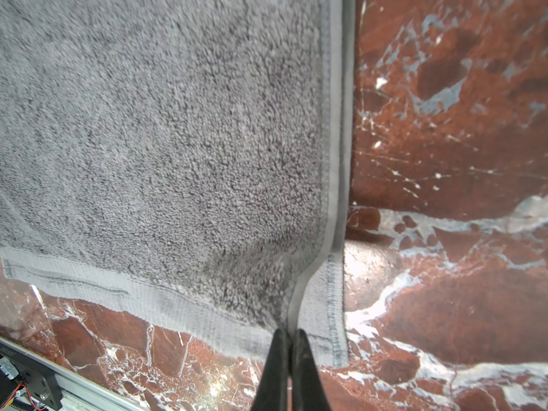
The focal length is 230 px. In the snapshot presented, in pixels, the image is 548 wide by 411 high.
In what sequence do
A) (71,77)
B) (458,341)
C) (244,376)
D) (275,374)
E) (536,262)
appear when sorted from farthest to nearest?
(244,376) → (71,77) → (458,341) → (536,262) → (275,374)

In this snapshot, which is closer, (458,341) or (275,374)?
(275,374)

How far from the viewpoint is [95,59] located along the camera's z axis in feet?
0.431

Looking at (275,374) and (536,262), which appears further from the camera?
(536,262)

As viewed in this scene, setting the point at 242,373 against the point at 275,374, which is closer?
the point at 275,374

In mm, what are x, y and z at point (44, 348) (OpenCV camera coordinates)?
(-318, 187, 338)

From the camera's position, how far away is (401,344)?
13.1 centimetres

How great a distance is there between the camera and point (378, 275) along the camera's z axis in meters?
0.125

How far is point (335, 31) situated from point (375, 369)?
176 millimetres

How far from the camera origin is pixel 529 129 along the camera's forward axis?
8.6 centimetres

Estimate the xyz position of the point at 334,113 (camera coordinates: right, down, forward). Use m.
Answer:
(0.028, -0.040, 0.106)

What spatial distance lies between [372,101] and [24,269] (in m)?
0.375

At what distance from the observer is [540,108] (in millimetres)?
83

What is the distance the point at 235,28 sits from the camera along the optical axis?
102 mm

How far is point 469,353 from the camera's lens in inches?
4.65

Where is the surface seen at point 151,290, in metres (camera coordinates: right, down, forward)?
(-0.097, 0.063, 0.190)

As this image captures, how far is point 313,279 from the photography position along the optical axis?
139 millimetres

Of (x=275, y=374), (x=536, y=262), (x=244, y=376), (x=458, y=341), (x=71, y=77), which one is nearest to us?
(x=275, y=374)

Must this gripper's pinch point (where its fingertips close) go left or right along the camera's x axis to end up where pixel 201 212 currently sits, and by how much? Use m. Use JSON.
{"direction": "left", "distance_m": 0.046}

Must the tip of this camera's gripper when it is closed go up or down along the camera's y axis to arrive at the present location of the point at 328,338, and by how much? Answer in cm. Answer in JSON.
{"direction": "down", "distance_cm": 2.9}

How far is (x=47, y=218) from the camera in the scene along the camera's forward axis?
19.3cm

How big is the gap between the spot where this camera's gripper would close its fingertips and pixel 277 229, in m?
0.053

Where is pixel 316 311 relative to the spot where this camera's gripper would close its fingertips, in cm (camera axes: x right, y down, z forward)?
(2.3, 1.1, 5.1)

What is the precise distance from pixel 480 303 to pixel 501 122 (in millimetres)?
81

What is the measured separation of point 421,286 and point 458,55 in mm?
101

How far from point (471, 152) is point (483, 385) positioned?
120 millimetres

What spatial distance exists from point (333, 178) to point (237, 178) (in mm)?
50
